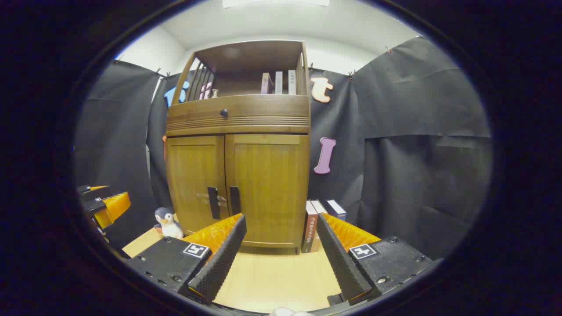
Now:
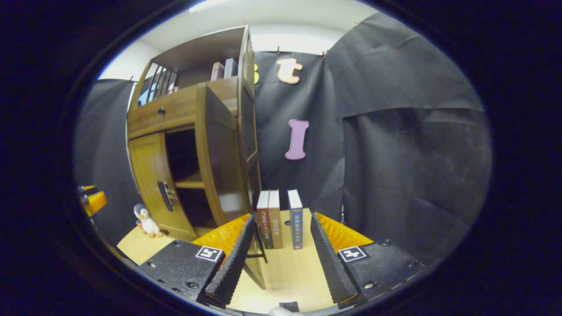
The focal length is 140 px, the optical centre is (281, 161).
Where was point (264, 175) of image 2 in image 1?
hidden
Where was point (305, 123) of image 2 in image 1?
[333, 142]
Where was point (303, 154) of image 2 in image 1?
[328, 169]
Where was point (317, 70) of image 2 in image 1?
[344, 91]
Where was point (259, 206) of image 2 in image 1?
[309, 213]
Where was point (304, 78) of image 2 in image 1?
[334, 98]
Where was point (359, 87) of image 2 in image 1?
[384, 113]
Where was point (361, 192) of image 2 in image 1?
[377, 204]
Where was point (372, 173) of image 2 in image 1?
[389, 187]
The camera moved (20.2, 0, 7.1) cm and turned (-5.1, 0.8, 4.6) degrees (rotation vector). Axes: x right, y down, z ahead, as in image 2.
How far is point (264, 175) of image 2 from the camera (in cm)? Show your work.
Same point in image 1: hidden, so can't triangulate
Depth: about 98.2 cm
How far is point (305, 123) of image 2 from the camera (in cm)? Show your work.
Same point in image 1: (333, 142)
Lens distortion: too large to triangulate
Depth: about 94.0 cm
